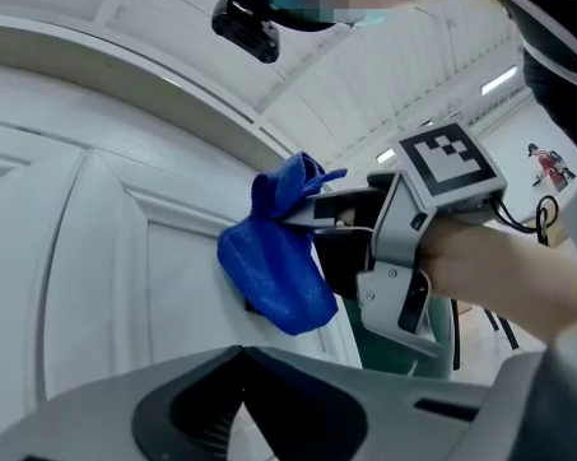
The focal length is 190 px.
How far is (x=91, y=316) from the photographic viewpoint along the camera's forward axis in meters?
0.05

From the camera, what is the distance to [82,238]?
2.55 inches

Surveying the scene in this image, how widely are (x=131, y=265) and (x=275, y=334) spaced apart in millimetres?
134

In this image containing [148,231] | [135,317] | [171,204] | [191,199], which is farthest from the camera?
[191,199]

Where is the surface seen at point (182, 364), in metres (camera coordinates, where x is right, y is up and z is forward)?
(-0.045, -0.059, 0.063)

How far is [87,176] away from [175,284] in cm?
9.3

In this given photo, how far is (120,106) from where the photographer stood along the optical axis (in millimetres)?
134

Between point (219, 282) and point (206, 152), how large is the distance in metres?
0.17

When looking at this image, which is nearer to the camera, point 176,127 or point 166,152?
point 166,152

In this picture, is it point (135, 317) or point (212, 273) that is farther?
point (212, 273)

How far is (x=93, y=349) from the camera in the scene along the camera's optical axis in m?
0.05

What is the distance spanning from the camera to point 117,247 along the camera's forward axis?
0.08 metres

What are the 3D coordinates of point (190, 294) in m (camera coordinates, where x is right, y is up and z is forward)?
(-0.065, -0.043, 0.112)

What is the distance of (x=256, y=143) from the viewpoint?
0.28m

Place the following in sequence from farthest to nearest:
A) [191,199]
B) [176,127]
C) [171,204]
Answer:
[176,127], [191,199], [171,204]

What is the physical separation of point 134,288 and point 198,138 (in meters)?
0.21

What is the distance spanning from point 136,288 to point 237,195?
6.16 inches

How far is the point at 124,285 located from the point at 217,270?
74 mm

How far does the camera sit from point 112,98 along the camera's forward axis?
0.13 metres

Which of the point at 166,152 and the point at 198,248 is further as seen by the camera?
the point at 166,152

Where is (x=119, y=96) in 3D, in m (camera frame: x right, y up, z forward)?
(-0.165, 0.151, 0.134)

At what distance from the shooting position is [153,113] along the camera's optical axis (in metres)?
0.17

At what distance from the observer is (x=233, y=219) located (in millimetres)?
185
